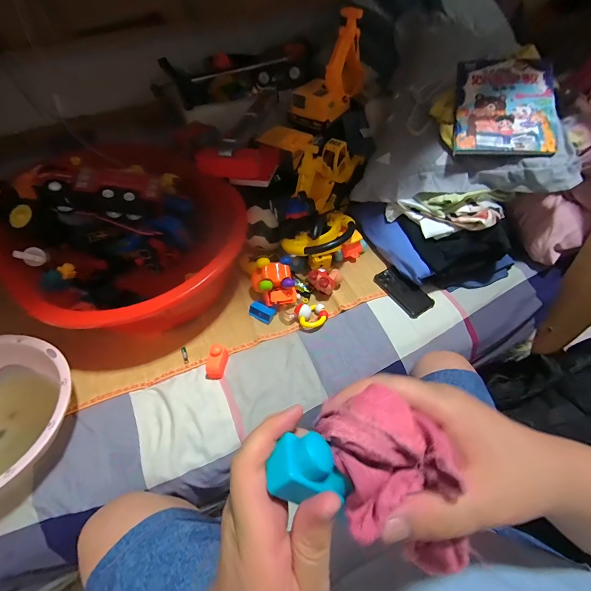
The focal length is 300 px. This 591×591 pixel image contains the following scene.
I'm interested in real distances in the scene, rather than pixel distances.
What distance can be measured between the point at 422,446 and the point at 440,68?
53.31 inches

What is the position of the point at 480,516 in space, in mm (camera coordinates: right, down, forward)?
(103, 123, 167)

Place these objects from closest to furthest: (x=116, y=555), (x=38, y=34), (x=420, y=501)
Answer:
(x=420, y=501), (x=116, y=555), (x=38, y=34)

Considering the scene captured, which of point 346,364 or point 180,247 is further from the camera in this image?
point 180,247

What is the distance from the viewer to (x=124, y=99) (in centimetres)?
150.8

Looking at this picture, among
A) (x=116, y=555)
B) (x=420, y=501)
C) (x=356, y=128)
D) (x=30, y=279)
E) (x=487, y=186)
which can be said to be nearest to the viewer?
(x=420, y=501)

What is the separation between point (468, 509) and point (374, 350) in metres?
0.517

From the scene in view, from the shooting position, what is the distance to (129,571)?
0.421 meters

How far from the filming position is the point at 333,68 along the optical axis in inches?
41.35

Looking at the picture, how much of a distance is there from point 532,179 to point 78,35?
1.784 meters

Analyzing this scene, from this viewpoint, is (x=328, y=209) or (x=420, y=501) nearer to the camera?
(x=420, y=501)

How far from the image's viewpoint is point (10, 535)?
0.516 meters

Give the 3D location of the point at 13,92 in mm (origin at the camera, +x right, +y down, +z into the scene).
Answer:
(-1175, -843, 1252)

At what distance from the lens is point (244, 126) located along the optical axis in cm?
89.0

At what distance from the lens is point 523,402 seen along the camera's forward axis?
87.4 centimetres

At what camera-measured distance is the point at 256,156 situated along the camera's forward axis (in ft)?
3.058

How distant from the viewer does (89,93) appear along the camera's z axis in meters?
1.407

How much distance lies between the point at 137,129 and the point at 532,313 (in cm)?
154.6

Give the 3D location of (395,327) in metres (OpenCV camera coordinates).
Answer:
(0.236, 0.075, 0.709)

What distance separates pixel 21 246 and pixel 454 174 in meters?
1.077

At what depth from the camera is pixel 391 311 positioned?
2.367 ft

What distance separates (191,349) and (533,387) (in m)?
0.945

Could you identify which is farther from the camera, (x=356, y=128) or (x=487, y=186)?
(x=356, y=128)
